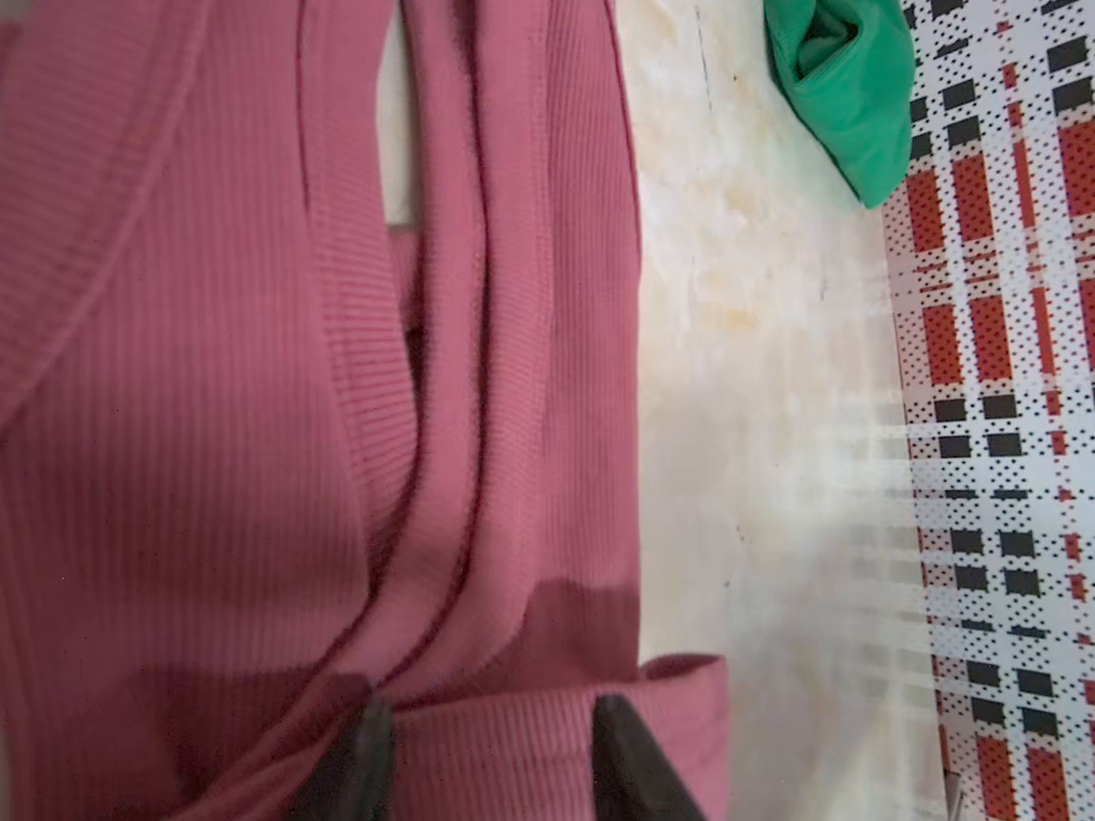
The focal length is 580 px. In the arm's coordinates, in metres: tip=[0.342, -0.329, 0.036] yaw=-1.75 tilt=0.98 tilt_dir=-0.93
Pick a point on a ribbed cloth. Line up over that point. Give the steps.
Ribbed cloth: pixel (262, 515)
Where the gripper would land: (477, 734)
Error right in the picture ≈ -0.035 m
Error up in the picture ≈ 0.033 m
Picture right, in the arm's axes = (cos(yaw), sin(yaw)) = (cos(-1.75), sin(-1.75)) = (-0.178, -0.984)
Picture up, in the arm's axes = (-sin(yaw), cos(yaw)) = (0.984, -0.178)
Move = error right · picture right + error up · picture up = -0.035 · (-0.178, -0.984) + 0.033 · (0.984, -0.178) = (0.039, 0.029) m
Target = tip + move = (0.342, -0.329) + (0.039, 0.029) = (0.381, -0.300) m
Distance to move = √(0.039² + 0.029²) = 0.049 m
Lined up before the move (within 0.02 m)? 0.049 ≥ 0.02, so no
